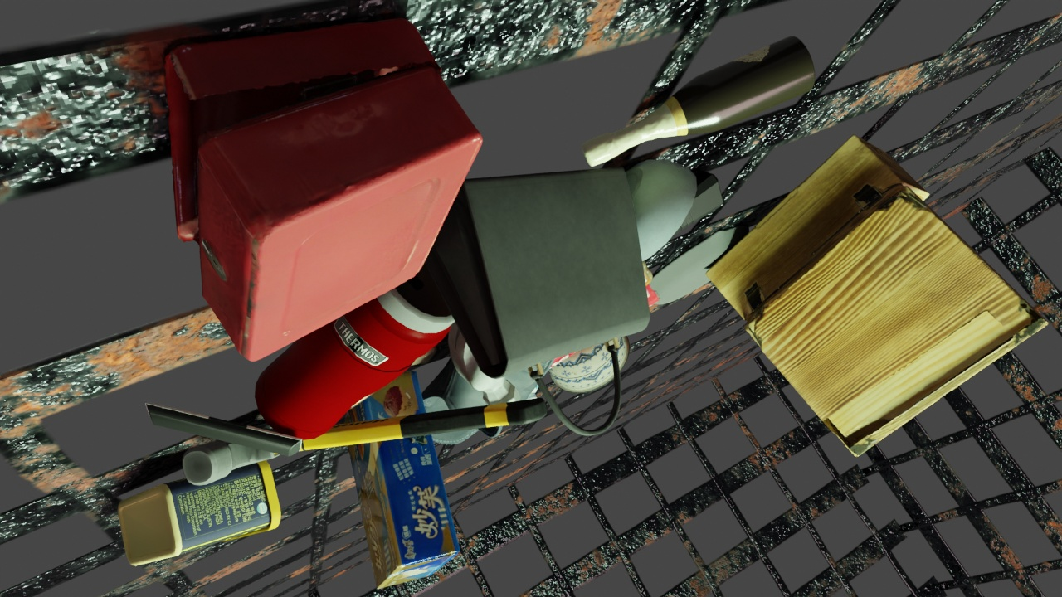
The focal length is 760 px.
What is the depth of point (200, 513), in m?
0.73
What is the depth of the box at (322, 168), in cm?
39.4
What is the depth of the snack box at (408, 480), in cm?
85.8
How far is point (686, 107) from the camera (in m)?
0.57
